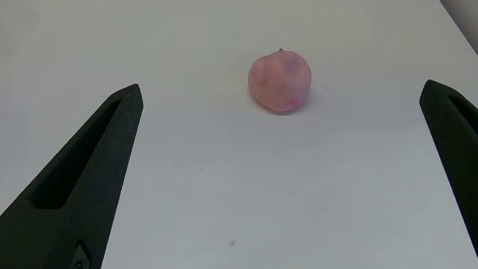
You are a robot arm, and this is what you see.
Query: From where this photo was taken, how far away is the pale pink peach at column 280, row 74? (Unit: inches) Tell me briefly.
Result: Maybe 14.3 inches.
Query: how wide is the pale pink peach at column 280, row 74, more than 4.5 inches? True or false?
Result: False
